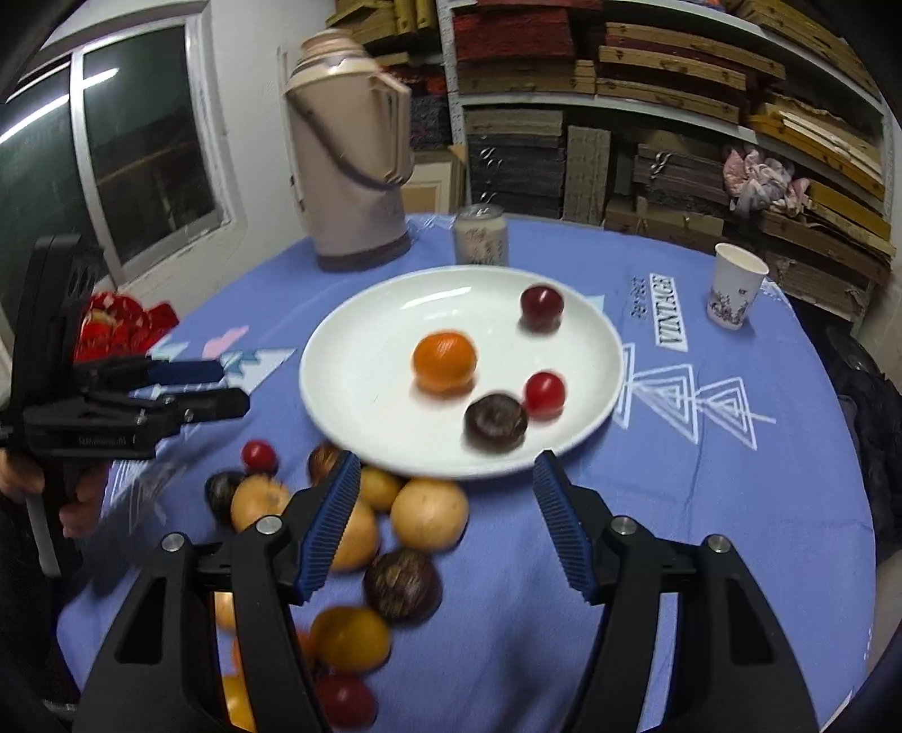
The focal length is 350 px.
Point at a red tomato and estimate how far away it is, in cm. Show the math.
Location: (543, 395)
Endpoints: (544, 371), (544, 419)
Apparent size = 419 - 371 = 48 px
True size ≈ 3.2 cm
Distance = focal length · true size / apparent size = 350 · 3.2 / 48 = 23.3 cm
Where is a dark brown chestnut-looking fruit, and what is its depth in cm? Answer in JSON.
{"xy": [402, 583], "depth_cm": 14.4}
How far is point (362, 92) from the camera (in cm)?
34.0
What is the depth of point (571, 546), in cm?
7.6
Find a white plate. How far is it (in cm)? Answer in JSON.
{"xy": [361, 395], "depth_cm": 26.8}
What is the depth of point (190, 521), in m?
0.190
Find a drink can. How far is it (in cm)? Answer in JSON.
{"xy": [480, 225], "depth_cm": 35.2}
